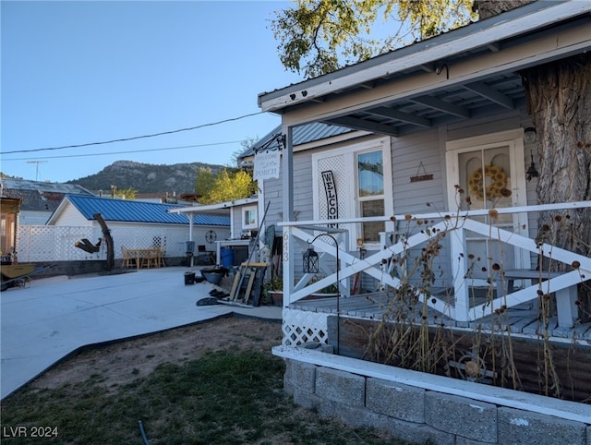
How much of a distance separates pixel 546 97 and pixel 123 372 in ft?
14.9

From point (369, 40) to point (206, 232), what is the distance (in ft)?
42.5

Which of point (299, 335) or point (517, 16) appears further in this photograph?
point (299, 335)

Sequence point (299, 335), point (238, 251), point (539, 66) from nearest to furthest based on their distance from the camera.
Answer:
point (539, 66)
point (299, 335)
point (238, 251)

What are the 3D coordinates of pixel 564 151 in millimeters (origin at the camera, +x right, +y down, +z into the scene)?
(2019, -530, 3059)

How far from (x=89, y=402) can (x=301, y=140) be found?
5.50 metres

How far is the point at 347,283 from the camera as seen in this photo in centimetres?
508

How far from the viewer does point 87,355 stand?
15.6ft

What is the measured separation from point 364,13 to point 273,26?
2171 mm

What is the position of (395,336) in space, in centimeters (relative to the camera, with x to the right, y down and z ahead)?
(74, 84, 299)

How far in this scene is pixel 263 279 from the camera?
295 inches

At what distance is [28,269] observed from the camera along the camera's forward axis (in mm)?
11016

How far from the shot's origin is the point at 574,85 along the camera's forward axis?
3.10 meters

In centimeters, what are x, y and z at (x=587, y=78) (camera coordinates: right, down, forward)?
(220, -108, 306)

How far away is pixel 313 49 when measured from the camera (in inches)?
392

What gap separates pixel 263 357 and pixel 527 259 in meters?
3.34

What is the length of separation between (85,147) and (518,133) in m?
14.2

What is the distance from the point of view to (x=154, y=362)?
4.33 m

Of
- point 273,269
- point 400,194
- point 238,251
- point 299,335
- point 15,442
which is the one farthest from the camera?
point 238,251

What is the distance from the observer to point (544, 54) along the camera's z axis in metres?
2.88

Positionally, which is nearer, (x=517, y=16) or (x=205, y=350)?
(x=517, y=16)

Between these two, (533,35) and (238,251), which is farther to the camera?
(238,251)

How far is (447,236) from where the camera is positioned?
5.18 metres
